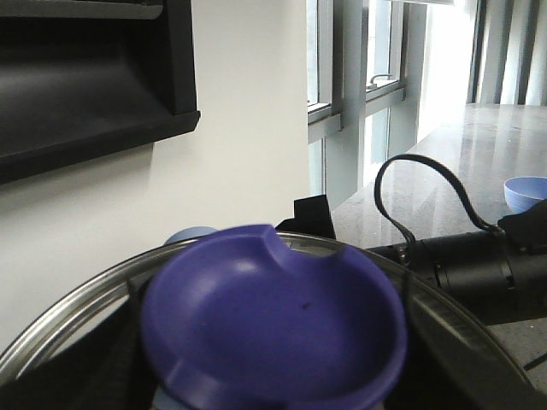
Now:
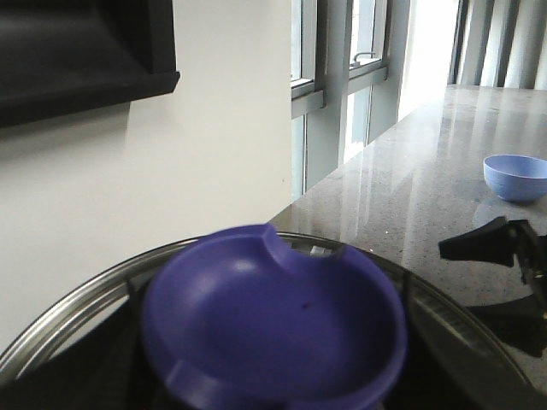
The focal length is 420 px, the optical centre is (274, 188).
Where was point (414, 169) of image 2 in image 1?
[434, 192]
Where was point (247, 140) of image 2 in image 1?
[266, 170]
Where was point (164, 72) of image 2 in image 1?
[185, 112]
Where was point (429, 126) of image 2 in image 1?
[449, 147]
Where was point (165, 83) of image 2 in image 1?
[186, 122]
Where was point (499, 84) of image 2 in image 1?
[520, 102]
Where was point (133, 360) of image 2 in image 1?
on the gripper
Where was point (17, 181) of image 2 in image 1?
[50, 220]
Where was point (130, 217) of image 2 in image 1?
hidden
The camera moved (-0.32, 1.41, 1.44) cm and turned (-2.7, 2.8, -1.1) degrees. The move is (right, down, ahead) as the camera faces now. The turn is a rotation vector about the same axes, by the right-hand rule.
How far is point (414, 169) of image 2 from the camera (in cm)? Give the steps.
Same point in image 1: (434, 192)
Lens distortion: small
Corrected for the turn = (434, 192) rotated by (2.7, -2.8, 1.1) degrees = (411, 175)
Disparity in y = 175 - 169 = 6 px, too small to triangulate
Depth ≈ 107.8 cm
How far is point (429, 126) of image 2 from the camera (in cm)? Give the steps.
Same point in image 1: (449, 147)
Lens distortion: small
Corrected for the turn = (449, 147) rotated by (2.7, -2.8, 1.1) degrees = (427, 131)
Disparity in y = 131 - 126 = 5 px, too small to triangulate
Depth ≈ 148.4 cm
